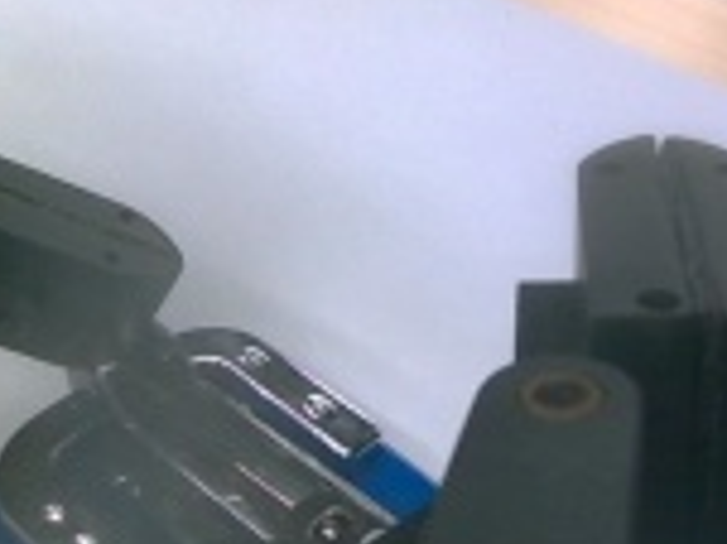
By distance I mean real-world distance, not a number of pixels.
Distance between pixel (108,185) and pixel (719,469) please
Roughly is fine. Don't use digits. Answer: twenty-two centimetres
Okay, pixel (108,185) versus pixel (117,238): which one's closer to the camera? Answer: pixel (117,238)
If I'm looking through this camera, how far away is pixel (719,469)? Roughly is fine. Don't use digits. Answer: eight centimetres
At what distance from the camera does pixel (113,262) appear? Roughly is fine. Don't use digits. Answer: eighteen centimetres
